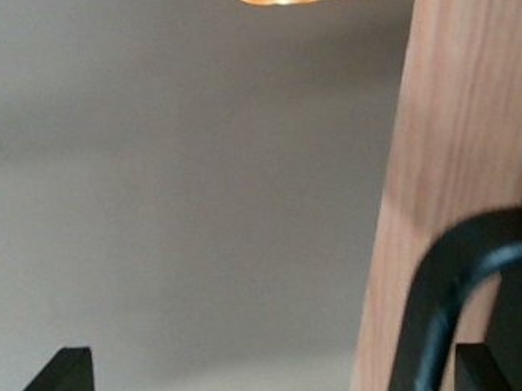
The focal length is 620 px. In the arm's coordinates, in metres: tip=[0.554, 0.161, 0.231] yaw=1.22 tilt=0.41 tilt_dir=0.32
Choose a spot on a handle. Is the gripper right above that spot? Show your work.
Handle: at (505, 295)
Where the gripper would land: (187, 41)
Offset right in the image ≈ 0.057 m
Offset up in the image ≈ 0.013 m, ignoring height (the point only appears below the landing spot because of the viewpoint)
Image right, in the arm's axes = (cos(yaw), sin(yaw)) = (cos(1.22), sin(1.22)) = (0.344, 0.939)
Image up, in the arm's axes = (-sin(yaw), cos(yaw)) = (-0.939, 0.344)
Move = offset right × image right + offset up × image up = 0.057 × (0.344, 0.939) + 0.013 × (-0.939, 0.344) = (0.007, 0.058) m
Goal = tip + move = (0.554, 0.161) + (0.007, 0.058) = (0.561, 0.219) m
Distance to move = √(0.007² + 0.058²) = 0.058 m
Lined up (within 0.02 m)? 0.058 ≥ 0.02, so no
